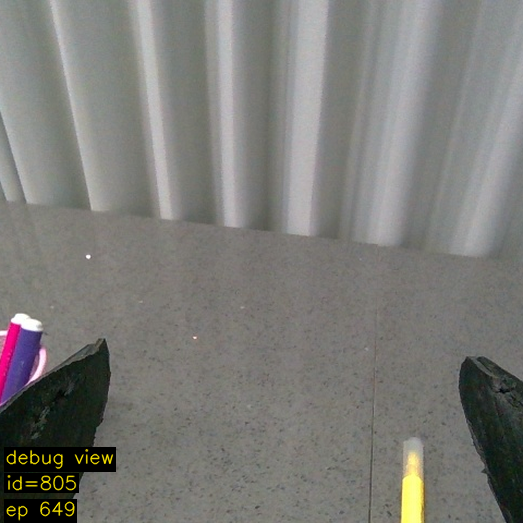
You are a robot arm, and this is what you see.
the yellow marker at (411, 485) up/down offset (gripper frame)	Down by 231 millimetres
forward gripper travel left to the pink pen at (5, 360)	164 millimetres
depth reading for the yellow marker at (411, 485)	320 millimetres
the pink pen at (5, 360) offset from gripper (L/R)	Left by 189 millimetres
